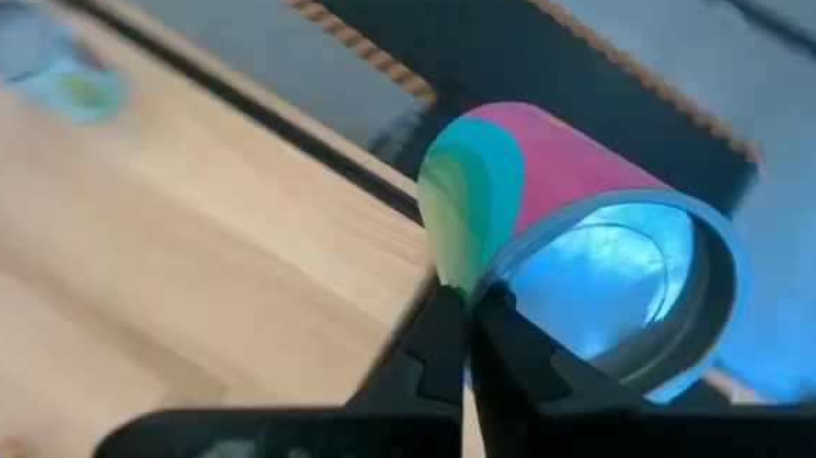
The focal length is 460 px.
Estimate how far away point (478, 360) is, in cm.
8.6
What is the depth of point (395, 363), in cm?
6.9
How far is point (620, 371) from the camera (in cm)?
12.1
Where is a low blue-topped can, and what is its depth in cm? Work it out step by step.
Location: (20, 44)
Edges: (22, 93), (63, 25)
Apparent size = √((63 − 22)² + (93 − 25)²) = 79 px
Real size ≈ 5.9 cm
Distance = focal length × real size ÷ apparent size = 460 × 5.9 ÷ 79 = 34.4 cm
